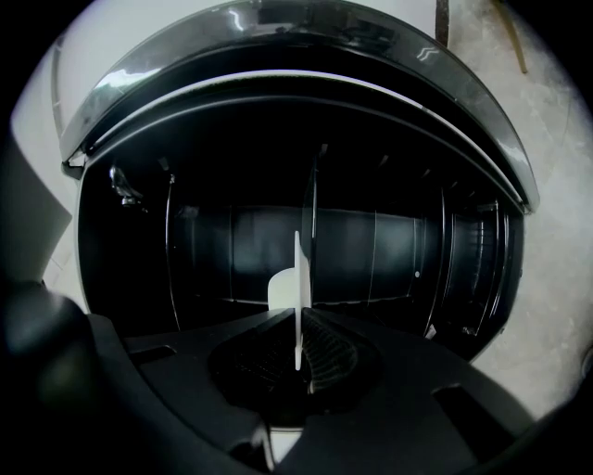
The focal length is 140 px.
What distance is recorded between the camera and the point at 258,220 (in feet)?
1.28

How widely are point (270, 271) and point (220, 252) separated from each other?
6.34 inches

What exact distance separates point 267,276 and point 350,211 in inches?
12.33

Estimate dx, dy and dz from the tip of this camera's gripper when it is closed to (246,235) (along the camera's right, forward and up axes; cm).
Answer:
(-14.3, 28.5, 6.0)

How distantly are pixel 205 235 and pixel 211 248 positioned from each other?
0.149 ft

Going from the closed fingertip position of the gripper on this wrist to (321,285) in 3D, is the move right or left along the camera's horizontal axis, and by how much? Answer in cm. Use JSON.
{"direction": "right", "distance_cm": 7.7}

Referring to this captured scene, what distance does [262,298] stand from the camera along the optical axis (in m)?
0.41

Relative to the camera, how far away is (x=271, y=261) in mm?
399

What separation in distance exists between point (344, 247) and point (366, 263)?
0.309 feet

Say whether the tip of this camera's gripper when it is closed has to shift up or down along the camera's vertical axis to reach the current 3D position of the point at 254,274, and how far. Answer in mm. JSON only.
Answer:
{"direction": "down", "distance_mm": 56}

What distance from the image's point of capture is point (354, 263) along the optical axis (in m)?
0.41

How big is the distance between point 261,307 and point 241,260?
0.16m

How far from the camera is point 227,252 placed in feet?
1.29

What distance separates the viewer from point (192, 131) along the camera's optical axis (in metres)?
0.09

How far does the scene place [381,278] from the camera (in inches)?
16.25

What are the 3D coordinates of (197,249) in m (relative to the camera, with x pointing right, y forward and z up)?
(-0.316, 0.387, -0.036)

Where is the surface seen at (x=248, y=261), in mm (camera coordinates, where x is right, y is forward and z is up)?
(-145, 398, -69)

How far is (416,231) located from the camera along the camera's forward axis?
407mm

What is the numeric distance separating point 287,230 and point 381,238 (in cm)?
29.3

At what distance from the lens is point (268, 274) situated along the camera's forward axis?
40.2cm

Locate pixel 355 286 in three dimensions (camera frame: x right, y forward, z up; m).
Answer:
(0.181, 0.411, -0.153)

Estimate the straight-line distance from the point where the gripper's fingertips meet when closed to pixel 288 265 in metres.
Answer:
0.29
